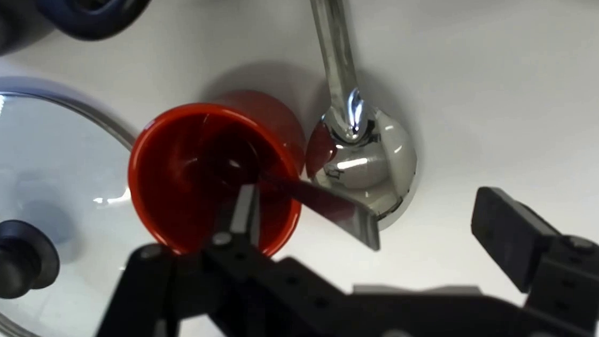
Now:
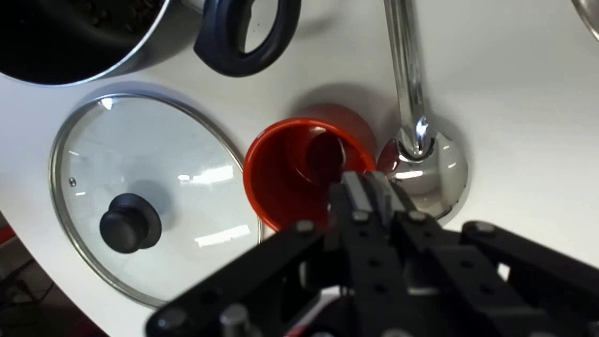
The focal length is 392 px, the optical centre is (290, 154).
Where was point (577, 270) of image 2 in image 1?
on the gripper
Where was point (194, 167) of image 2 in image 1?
[96, 180]
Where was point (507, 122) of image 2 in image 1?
[455, 92]
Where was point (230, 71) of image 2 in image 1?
[86, 33]
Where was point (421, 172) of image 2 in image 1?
[364, 159]
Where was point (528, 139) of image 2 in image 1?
[480, 111]
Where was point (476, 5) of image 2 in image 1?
out of view
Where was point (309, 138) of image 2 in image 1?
[228, 130]
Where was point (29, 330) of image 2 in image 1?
out of view
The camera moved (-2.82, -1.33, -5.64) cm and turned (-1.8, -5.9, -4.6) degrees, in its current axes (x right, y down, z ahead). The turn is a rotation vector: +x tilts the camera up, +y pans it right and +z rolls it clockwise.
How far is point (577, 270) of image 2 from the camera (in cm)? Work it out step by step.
Same point in image 1: it moves with the camera, so can't triangulate
Depth by eye ≈ 10.4 cm
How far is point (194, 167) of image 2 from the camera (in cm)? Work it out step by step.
Same point in image 1: (96, 180)
Lens distortion: small
Corrected for the turn = (96, 180) rotated by (1.8, 5.9, 4.6) degrees = (143, 153)
Shift in x = 143 − 194 = -51 px
Pixels from centre = 143 − 290 = -147 px
Depth = (focal length × move right − pixels from centre × move ahead) ÷ shift = (392 × (-2.82) − (-147) × (-5.64)) ÷ (-51) = (-1105.44 − 829.08) ÷ (-51) = -1934.52 ÷ (-51) = 37.9 cm
